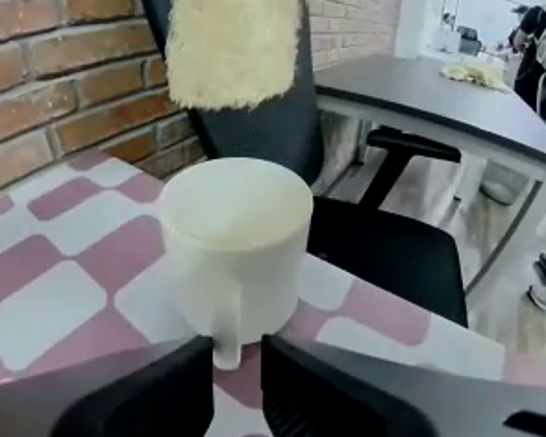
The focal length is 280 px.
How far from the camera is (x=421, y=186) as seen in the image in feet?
6.524

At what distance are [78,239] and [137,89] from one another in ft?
0.992

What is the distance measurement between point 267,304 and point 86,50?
42.0 centimetres

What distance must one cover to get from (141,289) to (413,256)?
0.692 meters

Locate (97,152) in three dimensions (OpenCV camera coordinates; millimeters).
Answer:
(-275, -103, 381)

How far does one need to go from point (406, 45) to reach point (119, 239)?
272.7cm

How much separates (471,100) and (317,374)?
109.5 cm

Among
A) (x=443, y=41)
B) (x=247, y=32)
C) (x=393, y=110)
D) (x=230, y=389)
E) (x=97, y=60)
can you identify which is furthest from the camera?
(x=443, y=41)

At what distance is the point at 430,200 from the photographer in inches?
72.99

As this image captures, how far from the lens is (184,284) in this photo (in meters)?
0.143

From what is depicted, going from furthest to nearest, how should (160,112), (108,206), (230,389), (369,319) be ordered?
(160,112) → (108,206) → (369,319) → (230,389)

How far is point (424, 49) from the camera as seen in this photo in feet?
7.129

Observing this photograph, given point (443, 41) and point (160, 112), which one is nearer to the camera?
point (160, 112)

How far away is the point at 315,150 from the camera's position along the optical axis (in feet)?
2.345

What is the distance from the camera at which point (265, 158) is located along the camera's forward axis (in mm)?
465

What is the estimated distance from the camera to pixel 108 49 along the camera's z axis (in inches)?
13.29

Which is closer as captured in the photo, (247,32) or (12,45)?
(247,32)

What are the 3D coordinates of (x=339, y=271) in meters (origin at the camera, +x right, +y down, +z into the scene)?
(0.057, 0.045, 0.237)

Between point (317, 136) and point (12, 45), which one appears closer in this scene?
point (12, 45)

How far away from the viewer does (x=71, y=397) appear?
1.99 inches

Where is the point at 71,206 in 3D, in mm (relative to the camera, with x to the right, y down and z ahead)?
(-232, -12, 275)

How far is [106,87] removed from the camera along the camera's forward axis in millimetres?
364

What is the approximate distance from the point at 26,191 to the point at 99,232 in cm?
16.4
